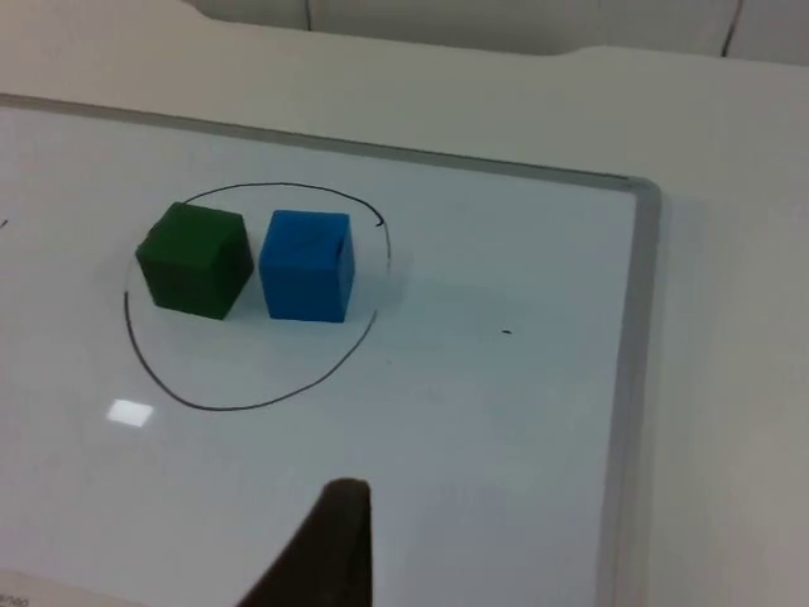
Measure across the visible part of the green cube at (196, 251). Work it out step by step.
True size ≈ 6.6 cm
Edge pixels: (184, 311), (205, 208)
Size in the image = √((205 − 184)² + (311 − 208)²) = 105 px
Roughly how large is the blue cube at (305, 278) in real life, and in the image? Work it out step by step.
True size ≈ 6.7 cm
Edge pixels: (303, 320), (309, 213)
Size in the image = √((309 − 303)² + (320 − 213)²) = 107 px
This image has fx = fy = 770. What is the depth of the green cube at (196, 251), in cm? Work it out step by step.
Distance from the camera = focal length × true size ÷ size in the image = 770 × 6.6 ÷ 105 = 48.4 cm
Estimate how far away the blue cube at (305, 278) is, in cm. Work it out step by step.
Distance from the camera = focal length × true size ÷ size in the image = 770 × 6.7 ÷ 107 = 48.2 cm
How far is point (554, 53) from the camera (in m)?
0.740
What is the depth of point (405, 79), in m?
0.680
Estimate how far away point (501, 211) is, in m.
0.556
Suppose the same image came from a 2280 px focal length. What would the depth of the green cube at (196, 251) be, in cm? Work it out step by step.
Distance from the camera = focal length × true size ÷ size in the image = 2280 × 6.6 ÷ 105 = 143.3 cm
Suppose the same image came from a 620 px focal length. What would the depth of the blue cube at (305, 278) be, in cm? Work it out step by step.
Distance from the camera = focal length × true size ÷ size in the image = 620 × 6.7 ÷ 107 = 38.8 cm
